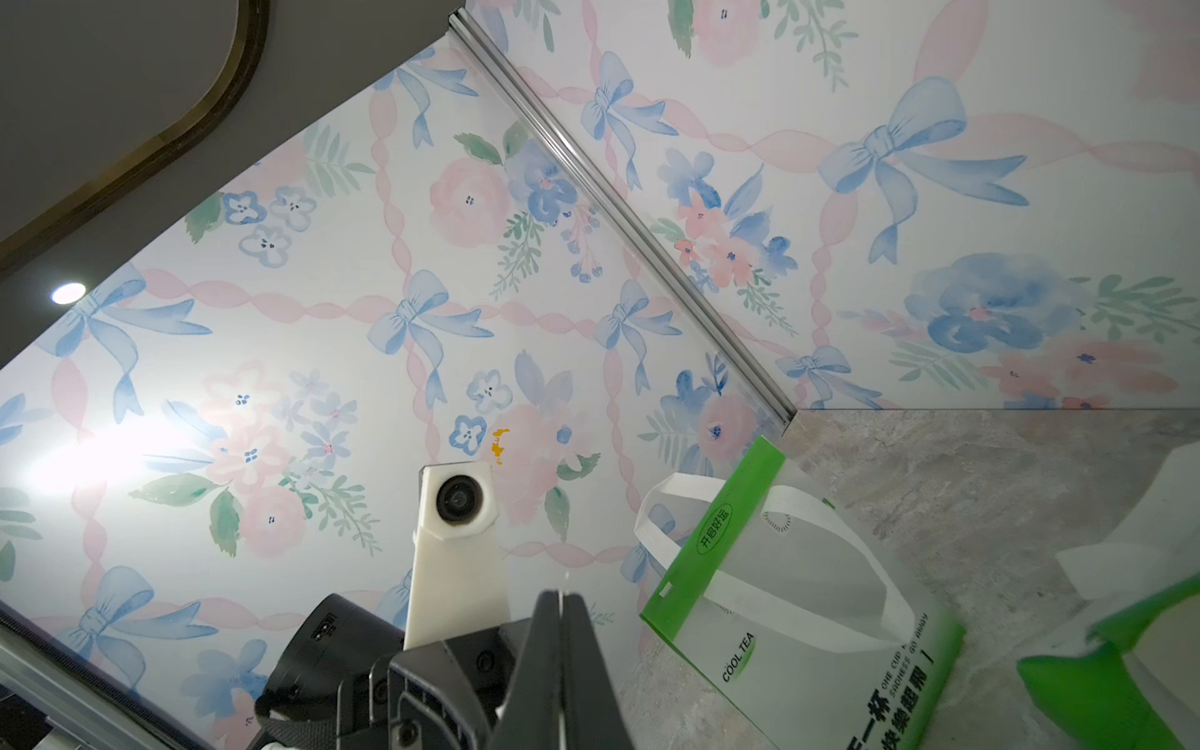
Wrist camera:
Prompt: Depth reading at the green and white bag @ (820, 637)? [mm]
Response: ~330 mm

